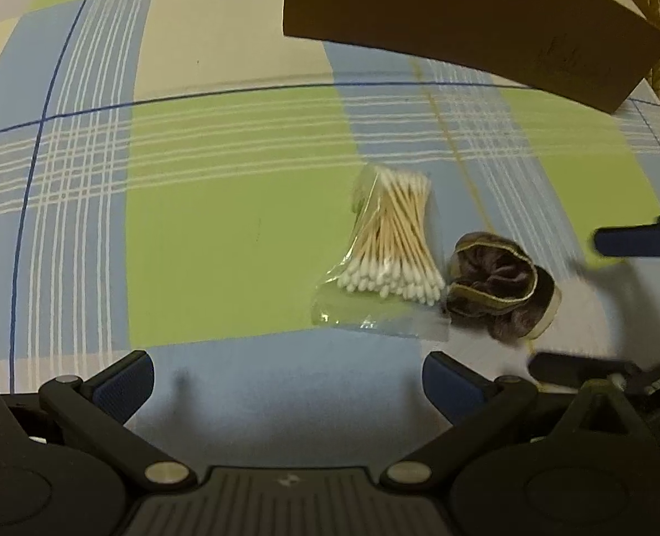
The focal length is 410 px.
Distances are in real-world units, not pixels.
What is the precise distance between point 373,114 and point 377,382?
0.595 feet

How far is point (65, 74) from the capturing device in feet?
0.83

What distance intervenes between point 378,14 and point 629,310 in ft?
0.96

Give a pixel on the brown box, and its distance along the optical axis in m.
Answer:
(452, 2), 0.256 m

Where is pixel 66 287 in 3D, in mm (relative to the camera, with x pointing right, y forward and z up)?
(-145, 195, -12)

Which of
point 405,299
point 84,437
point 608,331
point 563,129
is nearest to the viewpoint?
point 84,437

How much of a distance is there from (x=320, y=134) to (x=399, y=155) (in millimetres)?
54

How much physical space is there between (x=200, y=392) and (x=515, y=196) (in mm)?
237

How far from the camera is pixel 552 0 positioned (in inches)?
9.25

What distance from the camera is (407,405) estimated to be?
0.663ft

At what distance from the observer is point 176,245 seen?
216mm

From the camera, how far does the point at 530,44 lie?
28.1cm

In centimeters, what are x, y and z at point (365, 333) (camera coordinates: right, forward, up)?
(1.9, 21.3, -3.4)

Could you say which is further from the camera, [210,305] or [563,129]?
[563,129]

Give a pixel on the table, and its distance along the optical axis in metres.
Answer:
[208,212], 0.228 metres

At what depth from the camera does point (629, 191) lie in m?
0.30

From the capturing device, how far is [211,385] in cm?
19.1

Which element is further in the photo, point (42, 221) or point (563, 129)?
point (563, 129)

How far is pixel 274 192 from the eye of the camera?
23.9 centimetres
